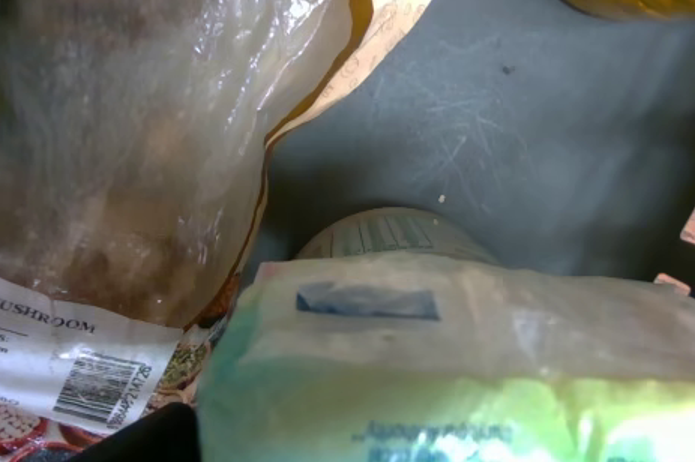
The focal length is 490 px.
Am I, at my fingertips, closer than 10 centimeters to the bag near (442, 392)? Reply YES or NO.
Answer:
YES.
